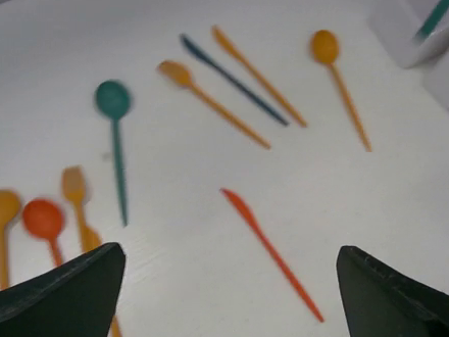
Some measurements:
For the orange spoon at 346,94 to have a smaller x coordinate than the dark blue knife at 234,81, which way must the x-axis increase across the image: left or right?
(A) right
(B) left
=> (B) left
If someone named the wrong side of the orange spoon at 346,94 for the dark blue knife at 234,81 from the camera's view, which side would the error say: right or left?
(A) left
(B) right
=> (B) right
